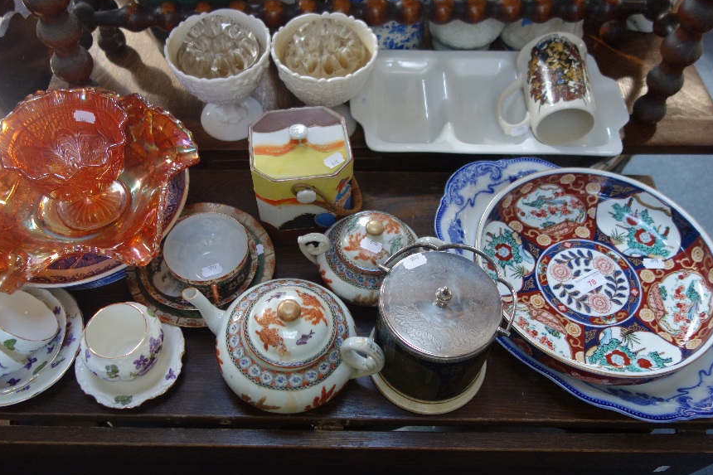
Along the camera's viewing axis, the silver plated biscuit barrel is 757mm out.
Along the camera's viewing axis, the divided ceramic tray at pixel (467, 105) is 1087mm out.
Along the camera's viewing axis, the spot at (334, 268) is 886mm out.
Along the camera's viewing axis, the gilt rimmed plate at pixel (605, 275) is 939mm out.
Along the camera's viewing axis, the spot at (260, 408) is 826mm out.
